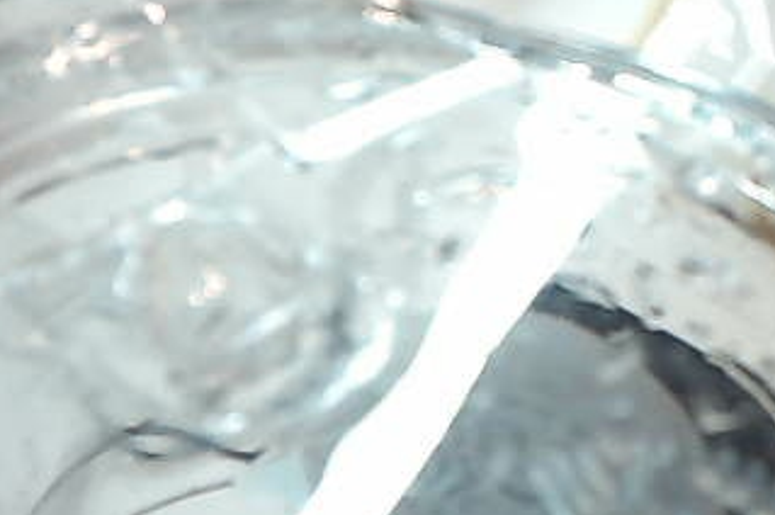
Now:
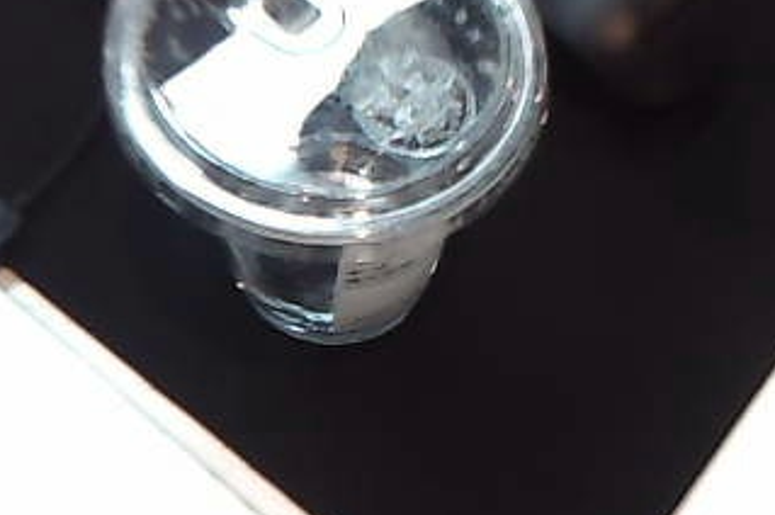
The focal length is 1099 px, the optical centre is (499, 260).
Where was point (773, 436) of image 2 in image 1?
out of view
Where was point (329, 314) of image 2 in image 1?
out of view
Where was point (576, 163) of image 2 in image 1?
out of view
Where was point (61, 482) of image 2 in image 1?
out of view
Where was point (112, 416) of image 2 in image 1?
out of view
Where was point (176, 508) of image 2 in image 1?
out of view
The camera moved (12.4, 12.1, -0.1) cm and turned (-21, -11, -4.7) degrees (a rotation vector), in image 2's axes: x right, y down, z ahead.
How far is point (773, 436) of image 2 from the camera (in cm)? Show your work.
In image 1: out of view, so can't triangulate
Depth by eye ≈ 33.7 cm
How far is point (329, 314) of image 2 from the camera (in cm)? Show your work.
In image 1: out of view, so can't triangulate
Depth by eye ≈ 30.3 cm
